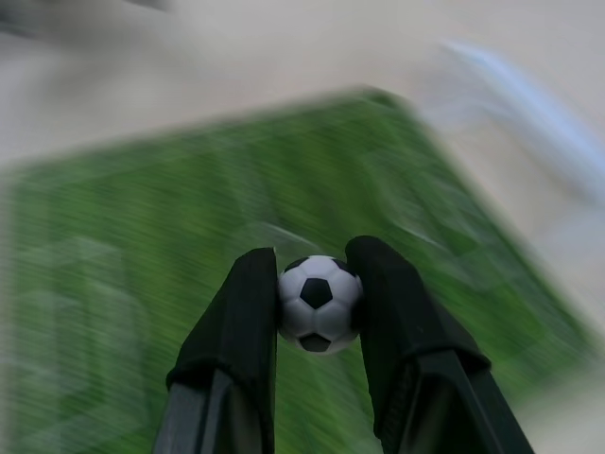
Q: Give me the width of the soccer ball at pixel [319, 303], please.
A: 1.7 centimeters.
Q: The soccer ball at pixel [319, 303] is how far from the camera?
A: 8.1 centimeters.
